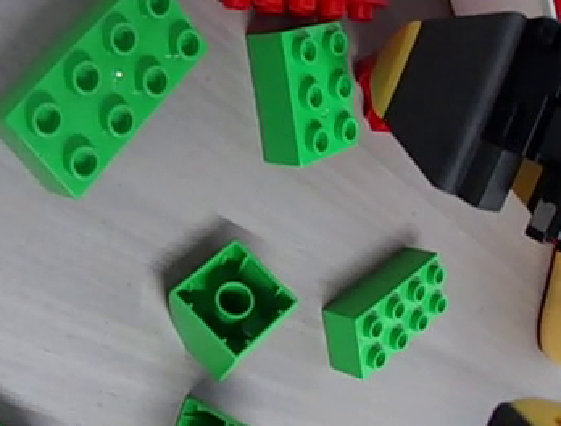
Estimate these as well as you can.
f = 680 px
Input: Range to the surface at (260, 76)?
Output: about 244 millimetres
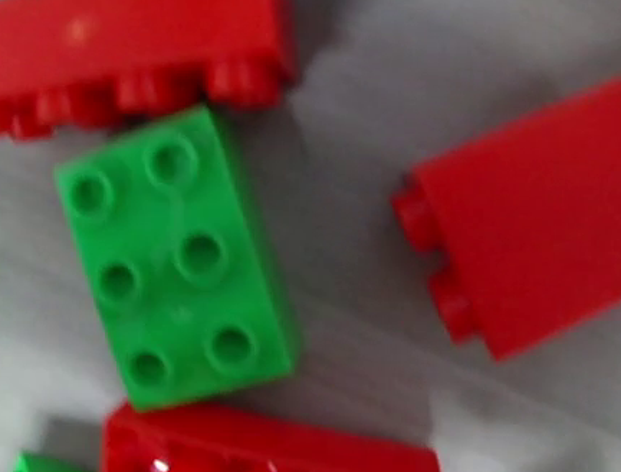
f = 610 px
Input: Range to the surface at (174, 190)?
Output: about 98 millimetres
